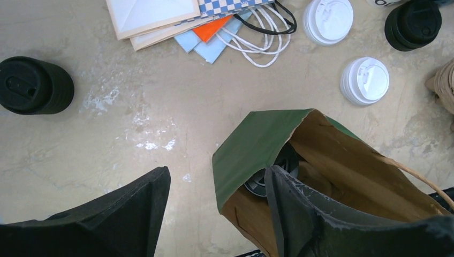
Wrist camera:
1. Is the black-lidded cup at (37,85) on the left or right of the gripper as seen in the photo?
[a] left [b] right
a
2. Forward gap along the gripper's pointing direction between gripper tips and the black-lidded cup at (37,85)?
[a] 28 cm [b] 20 cm
b
